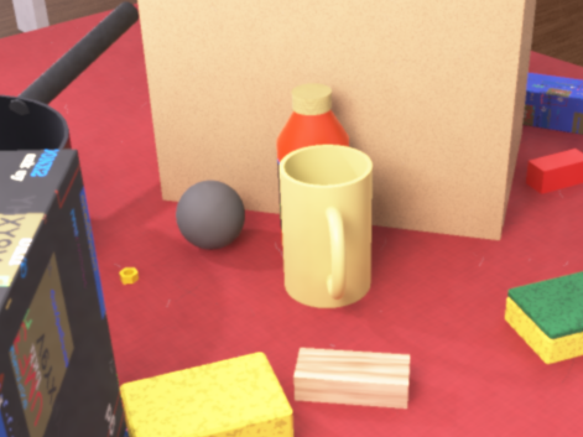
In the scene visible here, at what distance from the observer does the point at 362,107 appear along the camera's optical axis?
0.73 m

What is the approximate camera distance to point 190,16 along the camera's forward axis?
731 mm

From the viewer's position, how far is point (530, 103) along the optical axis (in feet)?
3.03

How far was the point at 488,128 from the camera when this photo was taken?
706 mm

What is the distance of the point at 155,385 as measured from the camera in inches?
21.72

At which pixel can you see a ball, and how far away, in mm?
(211,214), 719 mm

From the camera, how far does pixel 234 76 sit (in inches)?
29.38

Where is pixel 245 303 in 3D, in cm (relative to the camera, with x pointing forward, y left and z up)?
(68.7, 3.5, -6.4)

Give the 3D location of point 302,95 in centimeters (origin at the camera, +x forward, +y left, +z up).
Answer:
(68.7, -0.8, 9.1)

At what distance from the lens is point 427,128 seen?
0.72 m

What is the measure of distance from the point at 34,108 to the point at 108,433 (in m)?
0.35

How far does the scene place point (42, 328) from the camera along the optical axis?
1.236 feet

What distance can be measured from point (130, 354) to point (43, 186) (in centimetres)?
25.7

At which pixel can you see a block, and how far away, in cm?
(558, 171), 81.1 cm

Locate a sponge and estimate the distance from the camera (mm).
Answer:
(207, 422), 522 mm

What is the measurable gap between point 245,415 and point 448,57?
1.042 ft

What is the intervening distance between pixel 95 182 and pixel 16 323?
0.53 metres
